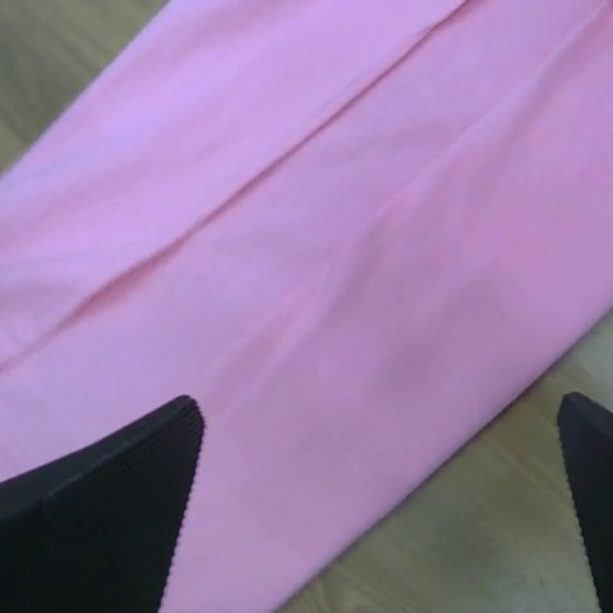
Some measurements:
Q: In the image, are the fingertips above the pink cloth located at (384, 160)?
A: No
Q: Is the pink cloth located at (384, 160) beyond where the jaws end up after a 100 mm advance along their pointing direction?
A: Yes
